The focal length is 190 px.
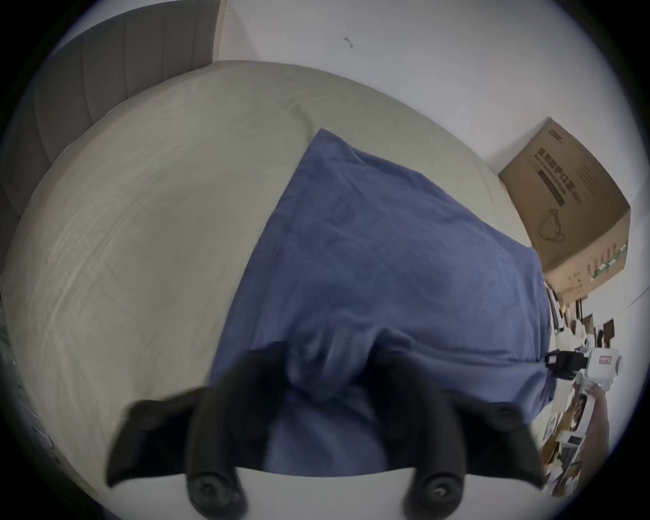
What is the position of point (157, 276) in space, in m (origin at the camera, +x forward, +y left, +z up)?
(0.103, 0.120, -0.011)

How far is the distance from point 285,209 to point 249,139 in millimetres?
120

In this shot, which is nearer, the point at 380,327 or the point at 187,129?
the point at 380,327

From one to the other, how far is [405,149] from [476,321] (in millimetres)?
295

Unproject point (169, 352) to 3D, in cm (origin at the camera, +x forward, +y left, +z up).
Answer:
(8.6, 9.9, -5.9)

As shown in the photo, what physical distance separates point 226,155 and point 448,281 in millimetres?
271

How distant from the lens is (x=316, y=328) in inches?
4.67

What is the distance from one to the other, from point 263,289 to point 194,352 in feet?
0.207

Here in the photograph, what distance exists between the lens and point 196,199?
137mm

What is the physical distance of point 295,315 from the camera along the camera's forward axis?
11.9 centimetres

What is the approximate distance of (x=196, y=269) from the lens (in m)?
0.114

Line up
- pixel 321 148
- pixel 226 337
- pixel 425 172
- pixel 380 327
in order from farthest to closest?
pixel 425 172, pixel 321 148, pixel 380 327, pixel 226 337

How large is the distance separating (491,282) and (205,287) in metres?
0.327

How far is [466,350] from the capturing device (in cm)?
14.6

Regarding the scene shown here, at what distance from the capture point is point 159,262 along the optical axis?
0.351ft

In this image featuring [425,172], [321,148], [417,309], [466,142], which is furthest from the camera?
[466,142]

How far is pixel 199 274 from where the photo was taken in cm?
11.4

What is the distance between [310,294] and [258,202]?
0.088 metres

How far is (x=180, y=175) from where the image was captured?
142 mm

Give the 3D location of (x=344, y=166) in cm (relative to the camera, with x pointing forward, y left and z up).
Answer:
(20.2, -2.2, 10.7)

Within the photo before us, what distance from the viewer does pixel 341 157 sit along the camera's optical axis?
0.682 feet

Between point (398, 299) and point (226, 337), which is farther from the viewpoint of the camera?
point (398, 299)

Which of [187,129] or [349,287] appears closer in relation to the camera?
[349,287]
